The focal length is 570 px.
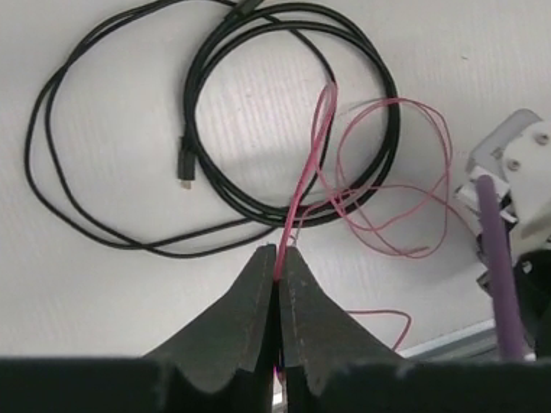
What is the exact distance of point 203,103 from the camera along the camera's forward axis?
0.362 metres

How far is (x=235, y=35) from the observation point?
0.361m

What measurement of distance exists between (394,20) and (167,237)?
0.701 feet

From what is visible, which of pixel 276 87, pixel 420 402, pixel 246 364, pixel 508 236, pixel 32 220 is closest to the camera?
pixel 420 402

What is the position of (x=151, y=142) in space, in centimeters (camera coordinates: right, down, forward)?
(-7.8, -4.1, 35.8)

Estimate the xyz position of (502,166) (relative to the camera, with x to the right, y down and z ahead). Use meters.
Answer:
(0.110, -0.019, 0.272)

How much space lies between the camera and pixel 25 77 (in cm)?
33.3

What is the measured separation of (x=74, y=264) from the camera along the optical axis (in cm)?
35.7

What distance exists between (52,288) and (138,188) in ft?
0.267

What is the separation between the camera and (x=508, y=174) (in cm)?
27.1

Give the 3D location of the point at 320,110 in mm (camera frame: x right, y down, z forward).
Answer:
(30, -65, 383)

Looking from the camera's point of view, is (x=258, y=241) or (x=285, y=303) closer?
(x=285, y=303)

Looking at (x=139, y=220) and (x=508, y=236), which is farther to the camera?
(x=139, y=220)

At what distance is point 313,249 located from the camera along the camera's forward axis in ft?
1.304

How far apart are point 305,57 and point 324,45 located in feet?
0.051

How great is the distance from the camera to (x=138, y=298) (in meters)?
0.371

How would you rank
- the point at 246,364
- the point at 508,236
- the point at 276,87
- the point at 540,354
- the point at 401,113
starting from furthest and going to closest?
the point at 401,113, the point at 276,87, the point at 508,236, the point at 540,354, the point at 246,364

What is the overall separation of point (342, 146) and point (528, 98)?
0.512 ft

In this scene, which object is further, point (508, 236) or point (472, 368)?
point (508, 236)

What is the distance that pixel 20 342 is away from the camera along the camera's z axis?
0.356 m

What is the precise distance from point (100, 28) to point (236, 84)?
89 mm

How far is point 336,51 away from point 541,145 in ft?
0.524

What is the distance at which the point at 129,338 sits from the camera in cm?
37.3
